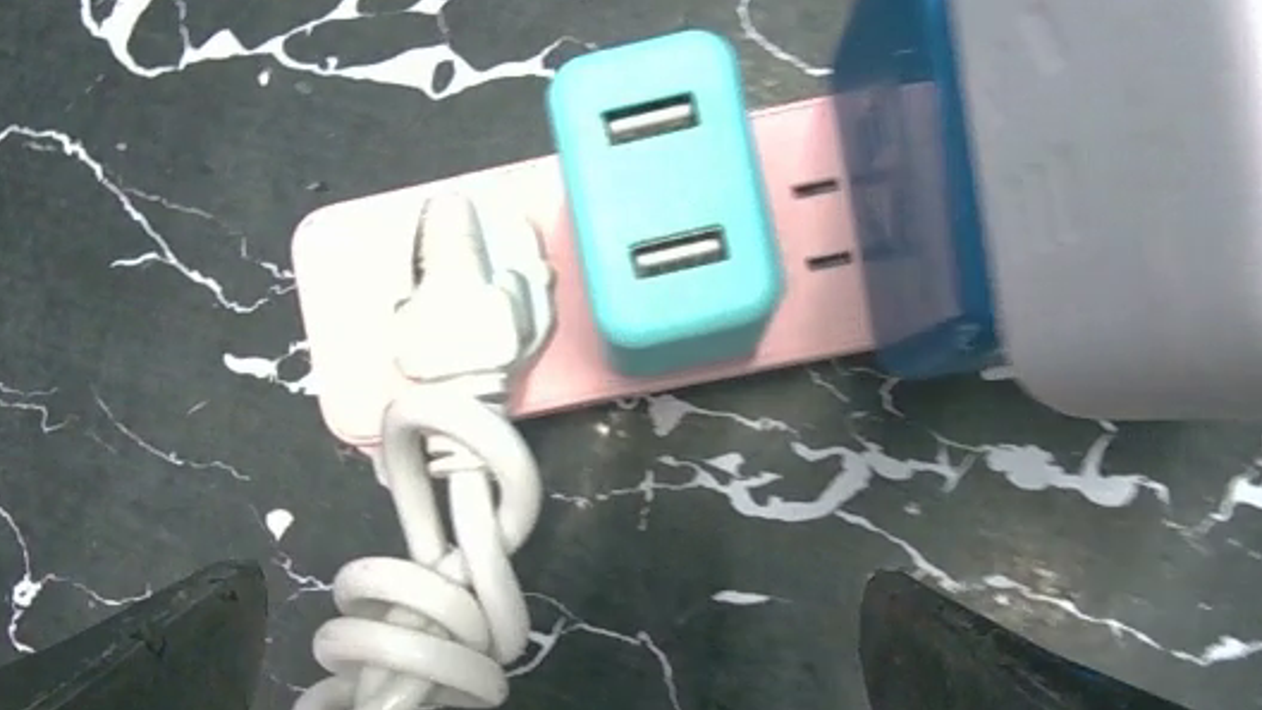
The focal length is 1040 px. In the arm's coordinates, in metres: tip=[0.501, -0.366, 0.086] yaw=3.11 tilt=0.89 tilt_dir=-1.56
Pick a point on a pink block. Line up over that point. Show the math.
Pink block: pixel (350, 247)
Spot straight below the gripper: (578, 558)
Offset right in the image ~ -0.039 m
Offset up in the image ~ 0.057 m
Image right, in the arm's axes = (cos(yaw), sin(yaw)) = (cos(3.11), sin(3.11)) = (-1.000, 0.032)
Image up, in the arm's axes = (-sin(yaw), cos(yaw)) = (-0.032, -1.000)
Move = offset right * image right + offset up * image up = -0.039 * (-1.000, 0.032) + 0.057 * (-0.032, -1.000) = (0.037, -0.058) m
Target = tip + move = (0.501, -0.366) + (0.037, -0.058) = (0.538, -0.424) m
Distance to move = sqrt(0.037**2 + (-0.058)**2) = 0.069 m
Lined up before the move (within 0.02 m)? 0.069 >= 0.02, so no
